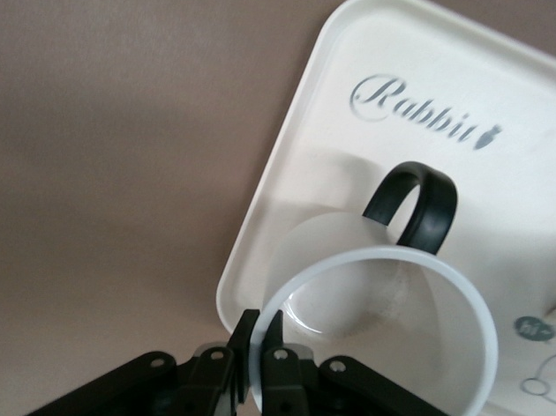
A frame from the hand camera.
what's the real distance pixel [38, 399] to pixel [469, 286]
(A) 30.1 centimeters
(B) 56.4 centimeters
A
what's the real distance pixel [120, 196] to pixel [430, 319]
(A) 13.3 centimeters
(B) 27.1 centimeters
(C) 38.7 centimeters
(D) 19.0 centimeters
D
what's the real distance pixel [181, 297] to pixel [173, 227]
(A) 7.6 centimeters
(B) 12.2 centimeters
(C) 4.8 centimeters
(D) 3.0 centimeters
C
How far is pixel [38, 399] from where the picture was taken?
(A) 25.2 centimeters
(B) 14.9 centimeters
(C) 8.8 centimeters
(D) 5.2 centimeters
A
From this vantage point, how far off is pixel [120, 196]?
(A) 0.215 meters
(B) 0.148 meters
A
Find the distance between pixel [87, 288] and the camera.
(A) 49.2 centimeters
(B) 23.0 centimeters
B
